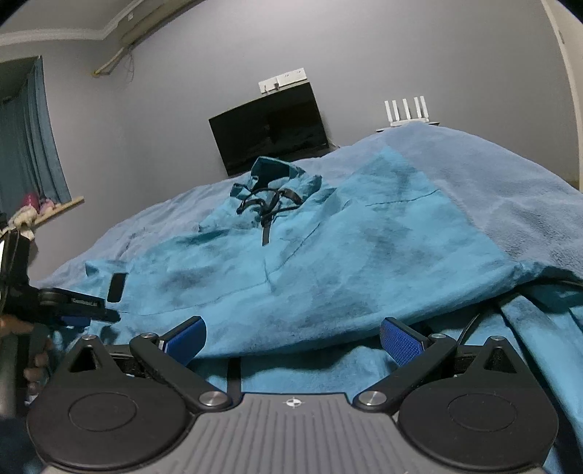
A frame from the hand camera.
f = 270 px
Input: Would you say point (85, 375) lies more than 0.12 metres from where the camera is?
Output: No.
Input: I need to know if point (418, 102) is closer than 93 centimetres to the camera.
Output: No.
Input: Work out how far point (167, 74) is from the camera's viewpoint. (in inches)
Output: The camera is 69.6 inches from point (167, 74).
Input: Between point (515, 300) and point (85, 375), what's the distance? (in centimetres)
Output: They're about 22.9 centimetres apart.
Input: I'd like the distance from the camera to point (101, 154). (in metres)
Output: It's roughly 1.897 metres from the lens.
